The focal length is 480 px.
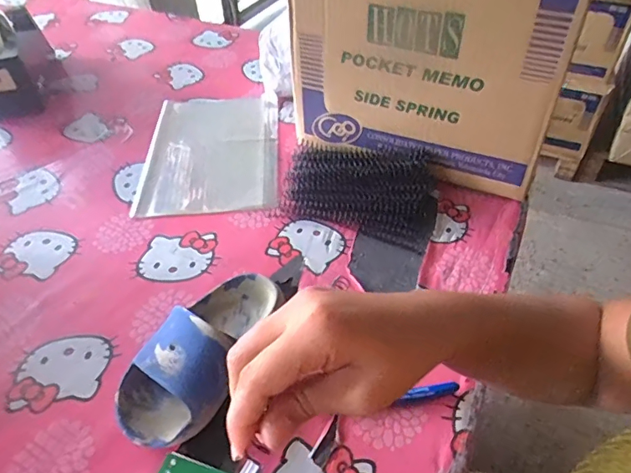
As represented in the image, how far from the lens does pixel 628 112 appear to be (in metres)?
1.577

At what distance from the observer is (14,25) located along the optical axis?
806 mm

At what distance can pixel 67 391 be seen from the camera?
43.6 centimetres

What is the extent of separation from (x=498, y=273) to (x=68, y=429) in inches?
16.69

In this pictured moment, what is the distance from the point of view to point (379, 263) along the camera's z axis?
0.515m

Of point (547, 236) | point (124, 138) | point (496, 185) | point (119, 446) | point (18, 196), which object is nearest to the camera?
point (119, 446)

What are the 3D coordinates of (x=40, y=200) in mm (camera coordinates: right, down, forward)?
(-342, -45, 621)

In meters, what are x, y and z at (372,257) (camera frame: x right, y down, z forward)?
(0.062, 0.023, 0.520)

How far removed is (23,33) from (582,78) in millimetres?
1634

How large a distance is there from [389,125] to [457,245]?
0.166 metres

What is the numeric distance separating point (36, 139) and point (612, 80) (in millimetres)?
1730

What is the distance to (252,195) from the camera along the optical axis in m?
0.609

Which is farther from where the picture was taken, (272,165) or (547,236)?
(547,236)

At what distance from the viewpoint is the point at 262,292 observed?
0.478 meters

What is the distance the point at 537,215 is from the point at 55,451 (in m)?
1.653

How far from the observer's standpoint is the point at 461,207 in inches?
22.39

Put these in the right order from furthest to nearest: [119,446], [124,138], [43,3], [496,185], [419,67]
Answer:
[43,3], [124,138], [496,185], [419,67], [119,446]

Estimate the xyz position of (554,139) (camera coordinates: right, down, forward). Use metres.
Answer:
(0.944, -0.381, 1.860)

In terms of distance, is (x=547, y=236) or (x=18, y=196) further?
(x=547, y=236)

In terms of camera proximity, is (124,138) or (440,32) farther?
(124,138)

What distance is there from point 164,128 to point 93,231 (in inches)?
8.20

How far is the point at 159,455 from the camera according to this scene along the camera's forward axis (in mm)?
389

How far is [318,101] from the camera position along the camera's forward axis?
600mm
